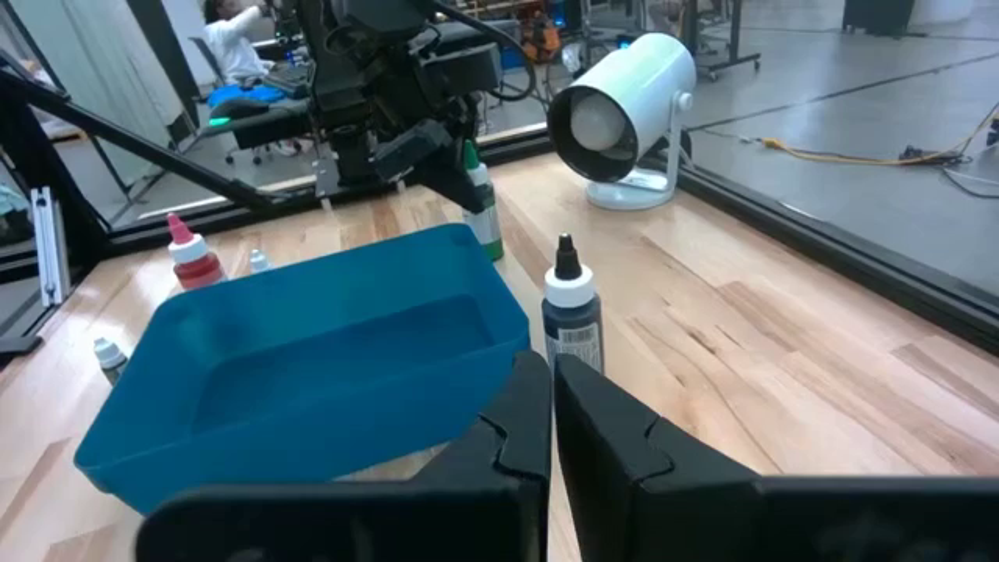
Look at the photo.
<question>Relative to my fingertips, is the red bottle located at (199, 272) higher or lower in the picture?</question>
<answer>The red bottle located at (199, 272) is higher in the picture.</answer>
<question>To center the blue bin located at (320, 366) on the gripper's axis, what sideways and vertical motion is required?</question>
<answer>Aligning the claw with the blue bin located at (320, 366) in gripper coordinates takes 15.7 centimetres left and 15.2 centimetres down.</answer>
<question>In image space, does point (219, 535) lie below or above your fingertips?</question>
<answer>Point (219, 535) appears below the fingertips in the shot.</answer>
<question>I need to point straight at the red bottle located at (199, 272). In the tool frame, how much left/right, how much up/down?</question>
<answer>To center the red bottle located at (199, 272) on the tool axis, the gripper moves 26.7 centimetres left and 8.5 centimetres down.</answer>
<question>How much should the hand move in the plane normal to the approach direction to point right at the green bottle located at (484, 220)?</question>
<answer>To center the green bottle located at (484, 220) on the tool axis, the gripper moves 2.7 centimetres left and 6.1 centimetres down.</answer>
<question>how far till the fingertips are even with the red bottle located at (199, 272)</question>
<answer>The red bottle located at (199, 272) is 30.6 centimetres ahead.</answer>
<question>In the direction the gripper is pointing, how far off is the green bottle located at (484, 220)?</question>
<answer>About 38.8 centimetres along the axis.</answer>
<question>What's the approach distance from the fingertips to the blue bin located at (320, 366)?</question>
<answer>It's 26.5 centimetres.</answer>
